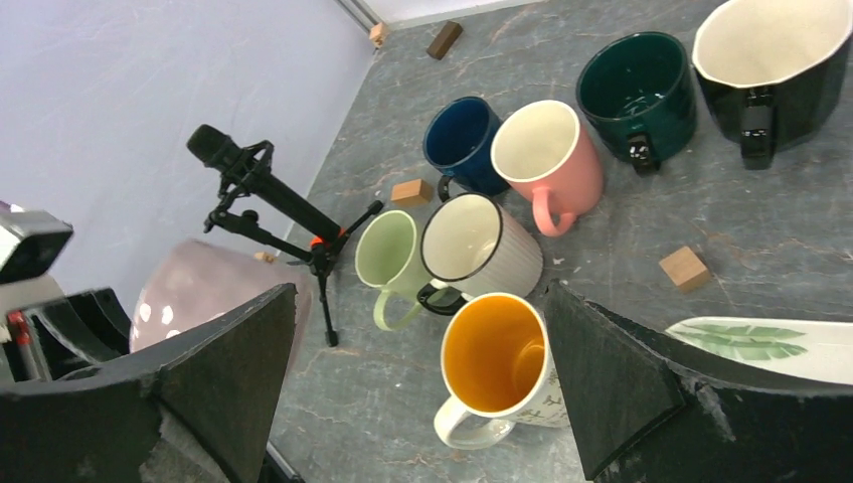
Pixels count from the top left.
If rows were numbered upward starting from the bottom edge, which of the blue mug near (466, 123) or the handle near (478, 438) would be in a lower-numbered row? Answer: the handle
Should a stitched panorama frame go on the left or right edge to reveal more space on the side of the gripper opposite the blue mug near (466, 123)? Answer: left
